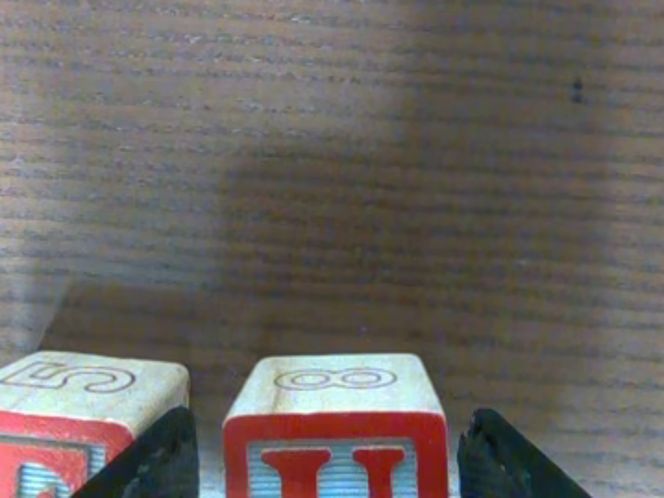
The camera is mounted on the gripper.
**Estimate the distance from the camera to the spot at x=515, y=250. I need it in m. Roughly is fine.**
0.11

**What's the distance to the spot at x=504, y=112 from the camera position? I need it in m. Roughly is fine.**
0.11

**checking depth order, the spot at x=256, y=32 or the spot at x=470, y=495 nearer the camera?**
spot at x=470, y=495

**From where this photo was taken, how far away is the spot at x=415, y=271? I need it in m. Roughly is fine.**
0.11

